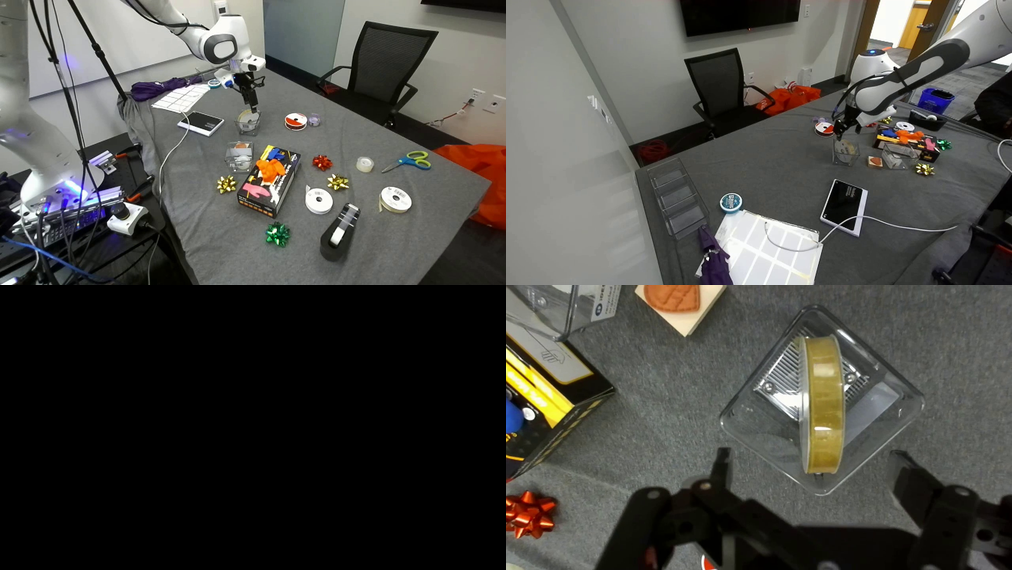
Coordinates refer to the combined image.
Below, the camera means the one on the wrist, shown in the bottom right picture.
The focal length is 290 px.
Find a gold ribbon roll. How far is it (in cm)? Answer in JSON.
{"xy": [825, 403], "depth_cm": 15.8}
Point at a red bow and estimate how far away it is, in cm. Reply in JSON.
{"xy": [530, 515], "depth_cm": 33.6}
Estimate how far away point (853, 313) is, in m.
0.233
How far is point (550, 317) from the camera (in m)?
0.259
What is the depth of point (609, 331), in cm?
26.4
